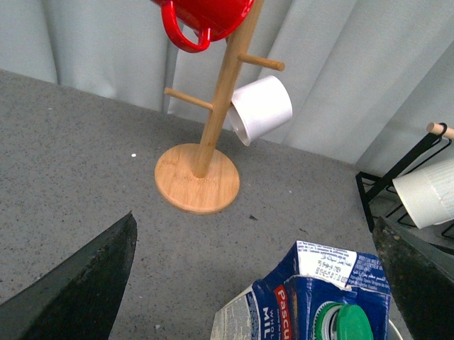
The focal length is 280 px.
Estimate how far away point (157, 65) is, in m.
0.450
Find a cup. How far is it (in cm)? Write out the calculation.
Pixel: (260, 109)
Endpoints: (231, 124), (286, 90)
Span in pixels = √((286 - 231)² + (124 - 90)²) = 65 px
Physical span ≈ 8.1 cm
Distance = focal length · physical span / span in pixels = 280 · 8.1 / 65 = 34.9 cm
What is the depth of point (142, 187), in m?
0.400
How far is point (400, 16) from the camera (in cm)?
37.5
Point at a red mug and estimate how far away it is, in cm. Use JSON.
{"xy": [213, 19], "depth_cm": 21.9}
